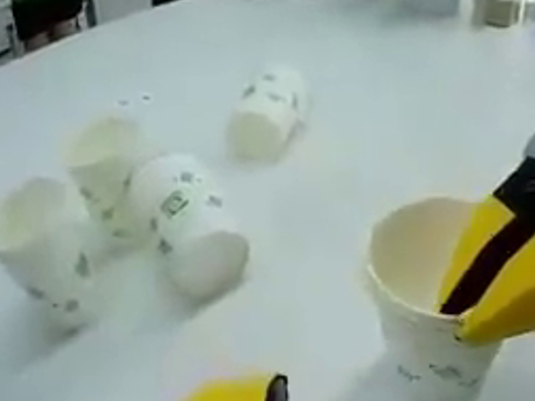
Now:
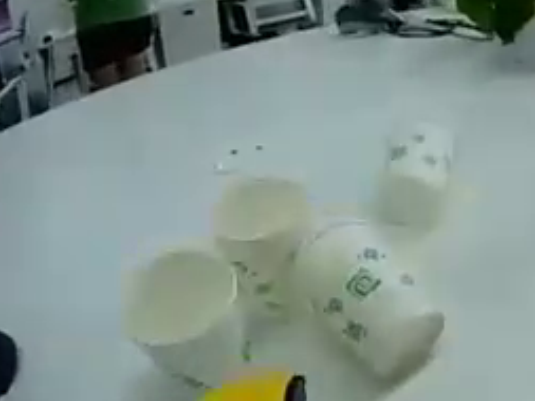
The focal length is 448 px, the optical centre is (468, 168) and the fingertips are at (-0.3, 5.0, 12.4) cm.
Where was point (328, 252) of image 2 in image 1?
[154, 176]
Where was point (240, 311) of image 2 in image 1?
[73, 230]
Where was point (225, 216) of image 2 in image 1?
[75, 149]
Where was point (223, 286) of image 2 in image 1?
[60, 204]
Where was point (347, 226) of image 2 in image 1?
[177, 155]
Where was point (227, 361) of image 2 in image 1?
[58, 272]
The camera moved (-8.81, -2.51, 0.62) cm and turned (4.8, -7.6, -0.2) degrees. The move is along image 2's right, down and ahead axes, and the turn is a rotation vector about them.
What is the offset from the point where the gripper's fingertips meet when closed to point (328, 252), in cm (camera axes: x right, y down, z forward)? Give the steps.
Match in image 1: (154, 176)
Lens distortion: too large to triangulate
Depth by eye ≈ 25.6 cm
Right of the camera ≈ -8.4 cm
Down from the camera ≈ 5.0 cm
From the fingertips = (right, down, depth) - fingertips = (-8.4, 5.0, 25.6) - (-0.3, 5.0, 12.4) = (-8.1, 0.0, 13.2) cm
Is that point where the fingertips would close? no
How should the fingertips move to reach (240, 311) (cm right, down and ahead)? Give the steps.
Match in image 1: (73, 230)
Lens distortion: too large to triangulate
Depth by eye ≈ 20.6 cm
Right of the camera ≈ -12.1 cm
Down from the camera ≈ 7.5 cm
From the fingertips = (right, down, depth) - fingertips = (-12.1, 7.5, 20.6) - (-0.3, 5.0, 12.4) = (-11.8, 2.5, 8.2) cm
Is that point where the fingertips would close? no
